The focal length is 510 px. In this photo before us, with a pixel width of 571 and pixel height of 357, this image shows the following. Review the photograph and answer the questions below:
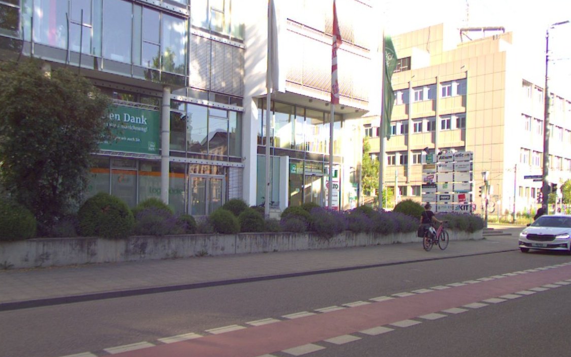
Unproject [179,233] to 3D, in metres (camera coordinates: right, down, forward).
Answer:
(-2.84, 1.41, 13.20)

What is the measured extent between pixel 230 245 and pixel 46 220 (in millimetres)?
5051

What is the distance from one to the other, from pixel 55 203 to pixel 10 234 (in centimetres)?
212

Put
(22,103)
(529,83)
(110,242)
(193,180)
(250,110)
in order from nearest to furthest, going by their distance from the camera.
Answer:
(22,103), (110,242), (193,180), (250,110), (529,83)

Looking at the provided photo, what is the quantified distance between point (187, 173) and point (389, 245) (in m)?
11.0

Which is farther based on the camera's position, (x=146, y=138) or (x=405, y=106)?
(x=405, y=106)

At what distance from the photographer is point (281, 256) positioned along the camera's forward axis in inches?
560

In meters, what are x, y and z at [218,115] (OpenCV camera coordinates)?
(-3.58, -3.19, 26.54)

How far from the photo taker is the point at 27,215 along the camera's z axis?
33.9 feet

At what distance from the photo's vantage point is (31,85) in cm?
1058

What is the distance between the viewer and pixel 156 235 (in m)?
12.6

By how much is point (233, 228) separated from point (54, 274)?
563cm

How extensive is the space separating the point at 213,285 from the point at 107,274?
2.26 metres

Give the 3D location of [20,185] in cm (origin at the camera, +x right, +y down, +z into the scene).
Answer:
(-607, 14, 1103)

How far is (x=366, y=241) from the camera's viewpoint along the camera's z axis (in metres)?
19.0

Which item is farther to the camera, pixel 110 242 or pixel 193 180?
pixel 193 180

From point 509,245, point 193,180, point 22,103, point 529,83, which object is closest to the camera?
point 22,103

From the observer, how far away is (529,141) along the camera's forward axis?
249 ft

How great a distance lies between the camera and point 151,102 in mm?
23970

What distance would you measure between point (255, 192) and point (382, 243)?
990cm

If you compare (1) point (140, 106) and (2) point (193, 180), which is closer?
(1) point (140, 106)

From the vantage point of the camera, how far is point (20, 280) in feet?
29.3

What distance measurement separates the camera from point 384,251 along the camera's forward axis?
17.2 m
